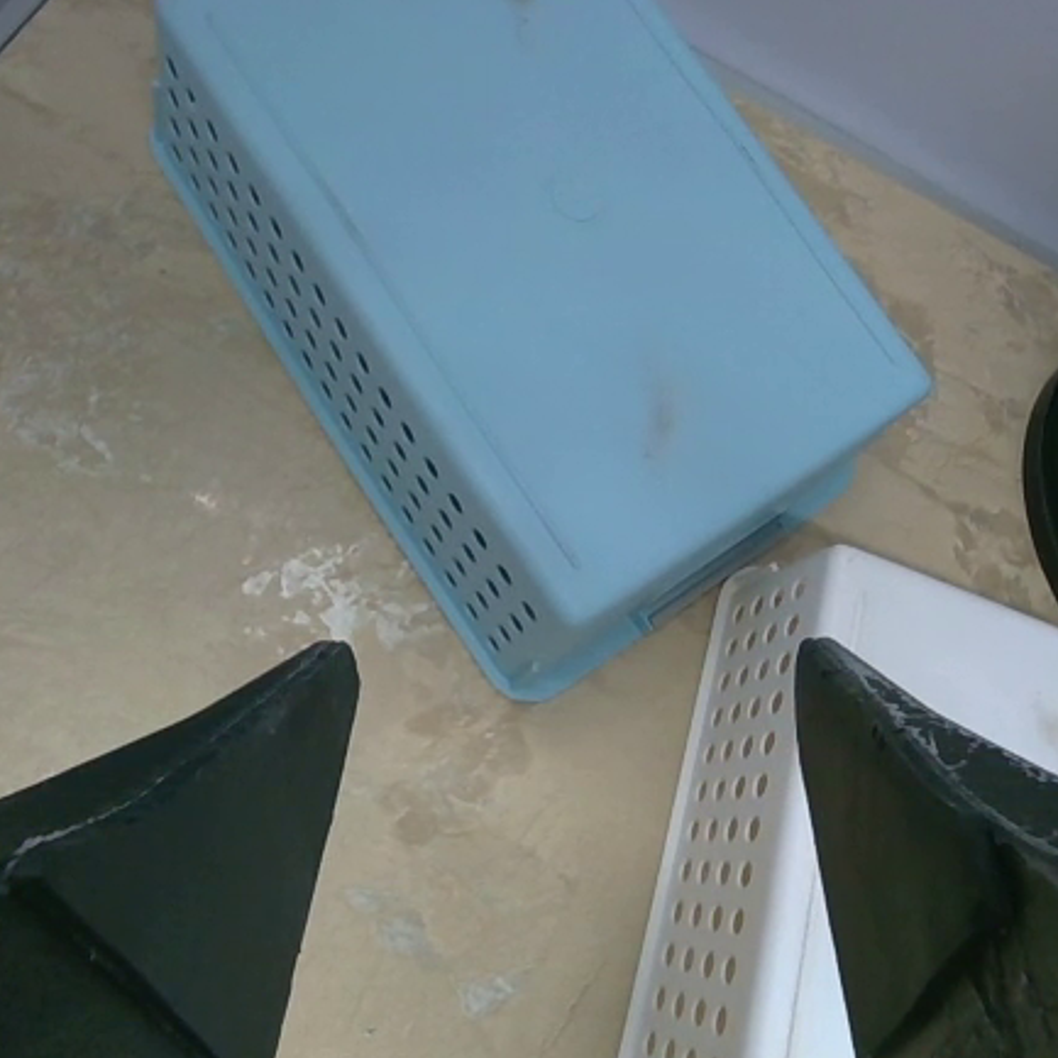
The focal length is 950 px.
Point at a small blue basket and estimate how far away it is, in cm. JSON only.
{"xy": [572, 333], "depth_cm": 33.2}
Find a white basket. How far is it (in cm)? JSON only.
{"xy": [736, 983], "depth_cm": 29.5}
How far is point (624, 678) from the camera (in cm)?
38.7
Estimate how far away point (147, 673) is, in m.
0.330
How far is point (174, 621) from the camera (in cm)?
33.9
